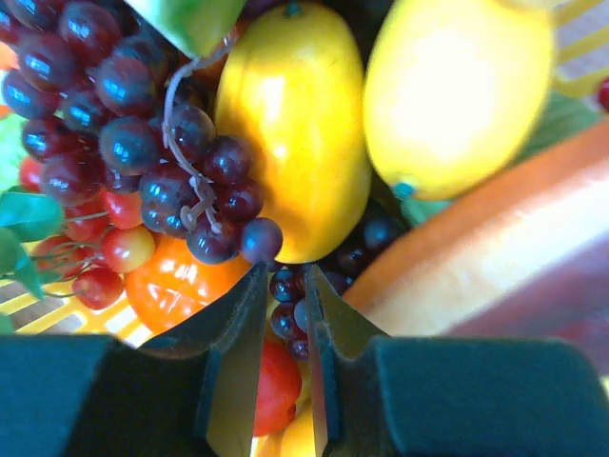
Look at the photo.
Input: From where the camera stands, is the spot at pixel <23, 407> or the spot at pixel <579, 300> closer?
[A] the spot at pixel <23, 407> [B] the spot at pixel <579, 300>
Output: [A]
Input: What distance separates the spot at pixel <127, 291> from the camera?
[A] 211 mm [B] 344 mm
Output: [A]
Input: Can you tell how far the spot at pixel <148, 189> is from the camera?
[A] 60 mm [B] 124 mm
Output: [B]
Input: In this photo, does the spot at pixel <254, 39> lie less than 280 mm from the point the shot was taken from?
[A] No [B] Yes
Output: [B]
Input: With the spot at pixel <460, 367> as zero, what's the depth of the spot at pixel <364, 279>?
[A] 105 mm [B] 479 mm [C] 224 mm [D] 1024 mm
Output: [A]
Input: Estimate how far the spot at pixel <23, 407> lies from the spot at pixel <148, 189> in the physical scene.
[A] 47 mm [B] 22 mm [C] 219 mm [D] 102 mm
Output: [D]
